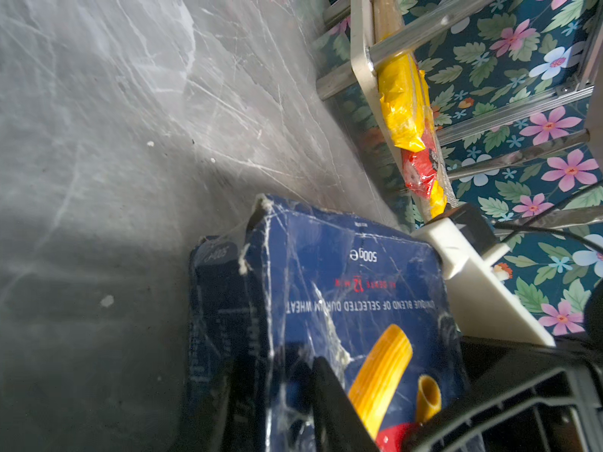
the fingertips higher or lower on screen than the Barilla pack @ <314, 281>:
lower
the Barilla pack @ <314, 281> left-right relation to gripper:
right
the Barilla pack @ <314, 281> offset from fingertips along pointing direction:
1.3 centimeters
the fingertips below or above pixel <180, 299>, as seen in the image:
below
